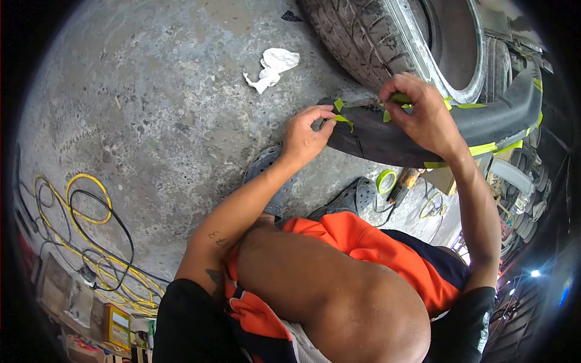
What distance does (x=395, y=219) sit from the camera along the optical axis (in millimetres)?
820

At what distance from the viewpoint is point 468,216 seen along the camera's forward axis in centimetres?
20.4

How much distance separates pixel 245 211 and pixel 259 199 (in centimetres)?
3.3

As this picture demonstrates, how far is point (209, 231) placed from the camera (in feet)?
0.895

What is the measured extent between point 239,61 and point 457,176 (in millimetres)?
422

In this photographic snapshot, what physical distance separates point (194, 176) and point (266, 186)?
189 millimetres

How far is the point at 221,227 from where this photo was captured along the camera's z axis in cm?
28.4

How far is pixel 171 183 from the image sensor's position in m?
0.357

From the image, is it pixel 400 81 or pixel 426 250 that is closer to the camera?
pixel 400 81

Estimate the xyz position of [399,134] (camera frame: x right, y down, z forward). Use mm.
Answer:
(171, -93, 267)

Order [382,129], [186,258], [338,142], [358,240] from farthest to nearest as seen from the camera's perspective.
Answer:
[338,142]
[358,240]
[382,129]
[186,258]

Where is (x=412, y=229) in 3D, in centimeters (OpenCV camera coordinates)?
(73.3, 24.7, 101.1)

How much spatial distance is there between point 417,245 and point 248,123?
41.3 cm

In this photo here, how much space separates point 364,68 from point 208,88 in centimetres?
29.9

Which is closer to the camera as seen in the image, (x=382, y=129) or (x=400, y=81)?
(x=400, y=81)

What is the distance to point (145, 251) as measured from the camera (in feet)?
1.324

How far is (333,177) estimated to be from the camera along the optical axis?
20.95 inches

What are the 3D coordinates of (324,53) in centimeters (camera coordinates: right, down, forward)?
(6.0, -30.9, 33.1)

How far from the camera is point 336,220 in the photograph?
1.220ft

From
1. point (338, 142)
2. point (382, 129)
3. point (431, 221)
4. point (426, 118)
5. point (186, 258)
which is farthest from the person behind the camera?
point (431, 221)

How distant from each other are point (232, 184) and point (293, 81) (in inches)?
10.82

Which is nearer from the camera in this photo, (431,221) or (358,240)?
(358,240)

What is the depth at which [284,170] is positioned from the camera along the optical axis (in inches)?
12.67
